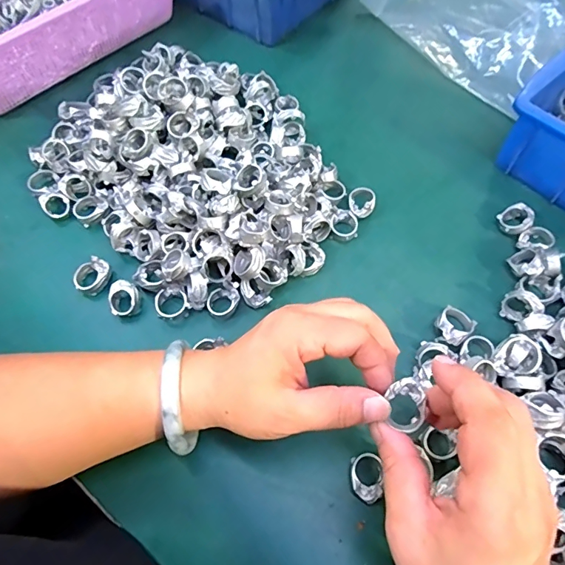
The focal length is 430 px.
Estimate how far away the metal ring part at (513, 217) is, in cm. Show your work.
Endpoints: (500, 229), (531, 209)
Actual size ≈ 3.2 cm
Apparent size = sqrt((531 - 500)^2 + (229 - 209)^2) = 37 px
Depth = focal length * actual size / apparent size = 430 * 3.2 / 37 = 37.2 cm
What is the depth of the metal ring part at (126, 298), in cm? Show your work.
Endpoints: (124, 280), (124, 317)
Actual size ≈ 3.0 cm
Apparent size = 317 - 280 = 37 px
Depth = focal length * actual size / apparent size = 430 * 3.0 / 37 = 34.9 cm
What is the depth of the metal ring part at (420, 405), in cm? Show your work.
Endpoints: (409, 377), (409, 435)
Actual size ≈ 3.1 cm
Apparent size = 435 - 377 = 58 px
Depth = focal length * actual size / apparent size = 430 * 3.1 / 58 = 23.0 cm
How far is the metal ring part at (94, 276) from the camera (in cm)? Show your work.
Endpoints: (102, 259), (82, 293)
Actual size ≈ 3.2 cm
Apparent size = sqrt((102 - 82)^2 + (293 - 259)^2) = 39 px
Depth = focal length * actual size / apparent size = 430 * 3.2 / 39 = 35.3 cm
